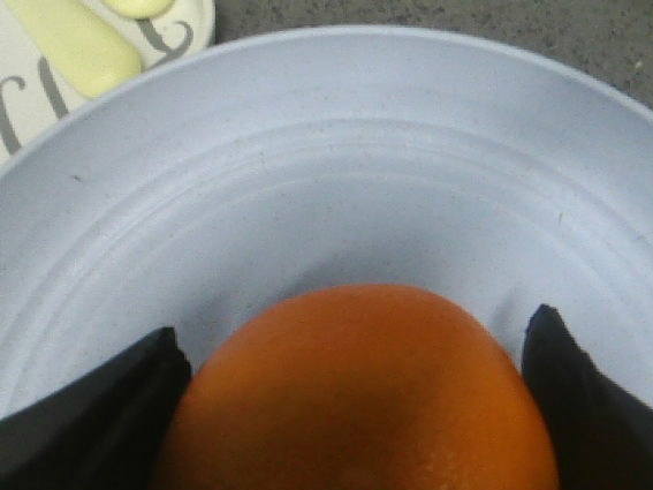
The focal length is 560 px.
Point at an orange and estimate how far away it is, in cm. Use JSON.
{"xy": [366, 397], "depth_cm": 8.3}
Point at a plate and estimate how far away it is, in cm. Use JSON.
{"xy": [270, 167], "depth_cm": 16.0}
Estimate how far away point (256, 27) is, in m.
0.188
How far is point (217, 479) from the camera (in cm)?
8.0
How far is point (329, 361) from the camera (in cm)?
8.7
